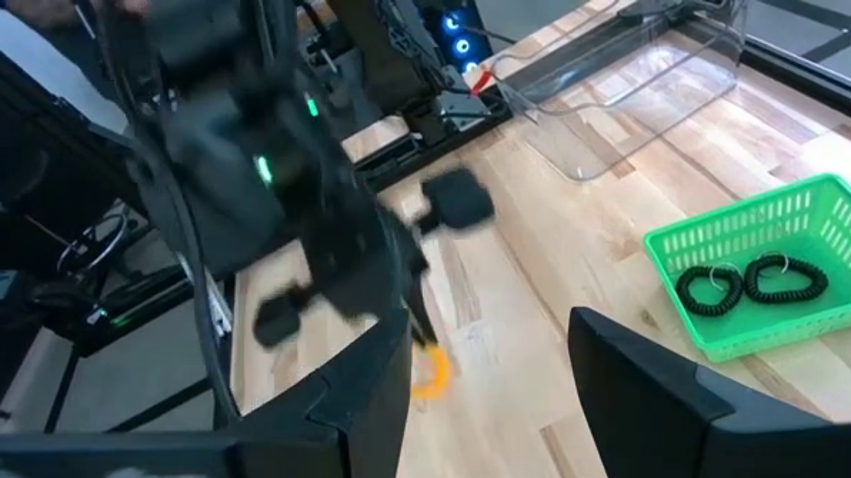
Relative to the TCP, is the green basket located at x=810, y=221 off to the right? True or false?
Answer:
True
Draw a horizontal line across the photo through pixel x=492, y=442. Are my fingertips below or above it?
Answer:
In the photo, the fingertips are above pixel x=492, y=442.
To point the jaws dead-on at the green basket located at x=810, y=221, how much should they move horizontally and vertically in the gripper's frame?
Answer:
It's 28.7cm to the right and 5.4cm down.
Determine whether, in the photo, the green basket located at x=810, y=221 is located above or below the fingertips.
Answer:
In the photo, the green basket located at x=810, y=221 is above the fingertips.
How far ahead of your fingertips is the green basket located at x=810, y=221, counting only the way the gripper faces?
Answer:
About 27.6cm along the axis.
